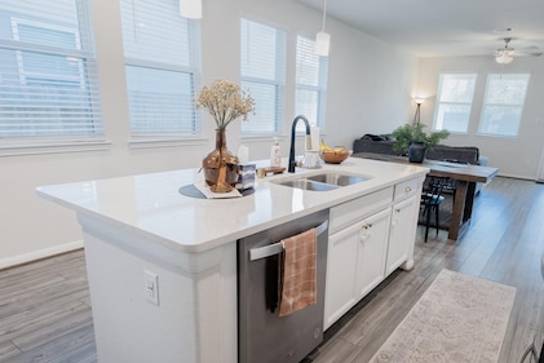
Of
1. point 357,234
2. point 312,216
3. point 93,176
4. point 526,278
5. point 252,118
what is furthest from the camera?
point 252,118

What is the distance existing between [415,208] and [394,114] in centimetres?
604

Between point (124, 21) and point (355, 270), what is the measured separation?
3022mm

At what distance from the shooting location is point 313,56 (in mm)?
5781

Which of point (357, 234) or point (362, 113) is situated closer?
point (357, 234)

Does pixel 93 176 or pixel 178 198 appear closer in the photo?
pixel 178 198

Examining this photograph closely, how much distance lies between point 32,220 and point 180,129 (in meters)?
1.59

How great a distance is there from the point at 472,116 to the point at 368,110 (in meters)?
3.10

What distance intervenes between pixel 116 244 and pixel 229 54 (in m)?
3.39

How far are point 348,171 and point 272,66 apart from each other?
297 cm

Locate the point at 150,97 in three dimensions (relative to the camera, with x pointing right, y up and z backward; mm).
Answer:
(-1156, 800, -3877)

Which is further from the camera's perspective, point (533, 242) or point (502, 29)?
point (502, 29)

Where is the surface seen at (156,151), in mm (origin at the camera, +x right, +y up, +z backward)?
(-1132, 281, -3942)

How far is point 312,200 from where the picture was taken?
5.64 feet

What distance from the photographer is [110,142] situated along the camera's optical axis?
358cm

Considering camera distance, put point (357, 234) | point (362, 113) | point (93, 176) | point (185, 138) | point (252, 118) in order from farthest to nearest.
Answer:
point (362, 113) → point (252, 118) → point (185, 138) → point (93, 176) → point (357, 234)

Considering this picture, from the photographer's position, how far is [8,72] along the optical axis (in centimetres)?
303

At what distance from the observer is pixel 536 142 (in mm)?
7646

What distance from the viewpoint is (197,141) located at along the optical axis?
4.28 metres

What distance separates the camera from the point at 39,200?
3260mm

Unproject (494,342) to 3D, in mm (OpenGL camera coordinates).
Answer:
(1368, -992, -2031)

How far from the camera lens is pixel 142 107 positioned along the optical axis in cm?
383

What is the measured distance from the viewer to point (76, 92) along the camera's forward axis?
11.1 ft
